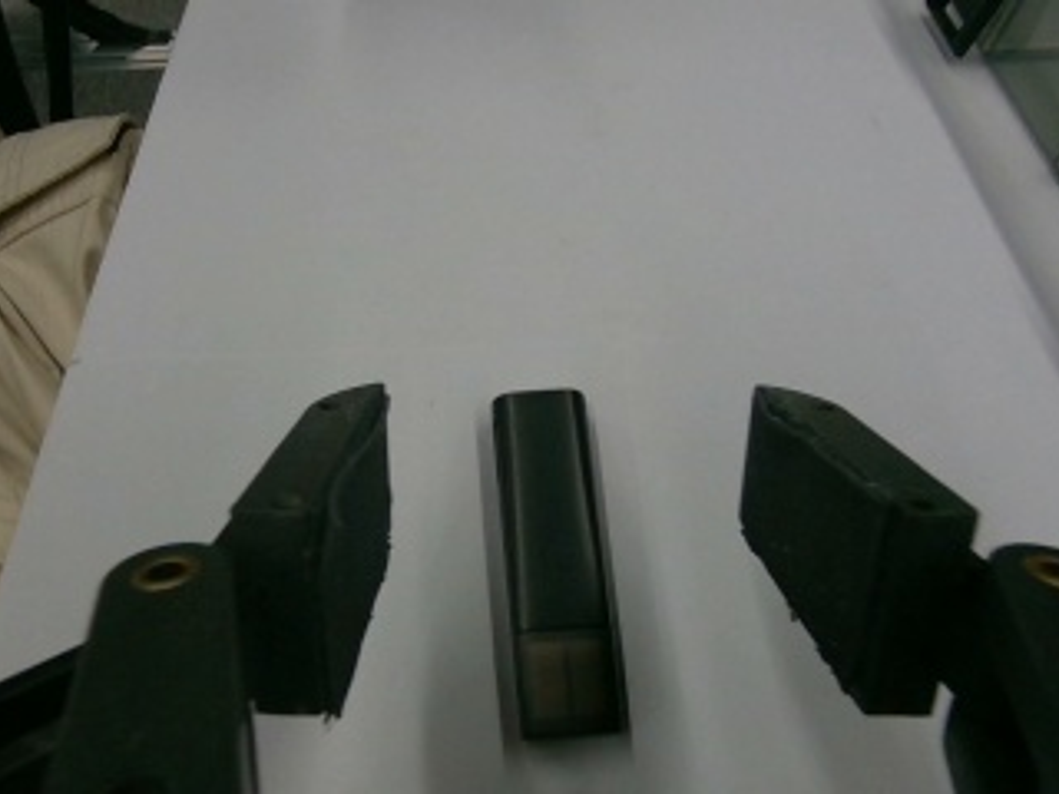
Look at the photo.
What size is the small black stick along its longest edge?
6.0 centimeters
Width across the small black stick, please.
1.7 centimeters
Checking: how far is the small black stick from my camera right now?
12.4 centimeters
